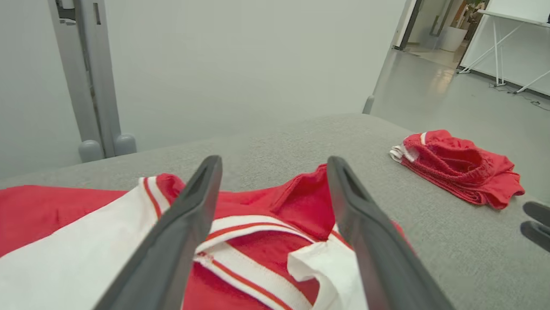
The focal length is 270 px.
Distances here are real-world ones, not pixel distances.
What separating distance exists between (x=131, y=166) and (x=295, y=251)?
0.214 meters

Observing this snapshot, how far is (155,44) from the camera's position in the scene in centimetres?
50.8

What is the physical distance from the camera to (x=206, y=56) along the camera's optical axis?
584 mm

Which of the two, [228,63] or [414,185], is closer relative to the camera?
[414,185]

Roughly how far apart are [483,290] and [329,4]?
0.723m

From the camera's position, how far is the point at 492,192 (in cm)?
34.8

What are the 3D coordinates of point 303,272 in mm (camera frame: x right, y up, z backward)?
(20, -79, -179)

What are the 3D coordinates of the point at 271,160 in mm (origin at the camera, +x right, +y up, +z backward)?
(-4, -8, -349)

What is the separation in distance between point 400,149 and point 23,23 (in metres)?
0.632

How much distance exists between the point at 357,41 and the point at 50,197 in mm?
907

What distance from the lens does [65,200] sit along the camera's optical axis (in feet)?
0.726

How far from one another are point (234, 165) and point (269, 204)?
0.106m

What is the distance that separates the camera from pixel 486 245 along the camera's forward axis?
11.67 inches

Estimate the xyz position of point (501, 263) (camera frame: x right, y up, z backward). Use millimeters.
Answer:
(239, -115, -278)

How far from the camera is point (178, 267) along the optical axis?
0.067 meters

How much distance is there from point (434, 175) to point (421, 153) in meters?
0.038

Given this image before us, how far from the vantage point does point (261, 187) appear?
29.5cm

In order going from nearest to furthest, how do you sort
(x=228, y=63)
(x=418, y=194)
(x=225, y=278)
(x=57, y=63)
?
(x=225, y=278), (x=418, y=194), (x=57, y=63), (x=228, y=63)

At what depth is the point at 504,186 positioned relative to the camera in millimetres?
364

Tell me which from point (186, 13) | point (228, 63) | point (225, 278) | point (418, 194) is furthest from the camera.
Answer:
point (228, 63)

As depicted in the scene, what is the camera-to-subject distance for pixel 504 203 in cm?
34.0

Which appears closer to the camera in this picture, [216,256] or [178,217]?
[178,217]

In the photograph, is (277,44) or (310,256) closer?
(310,256)
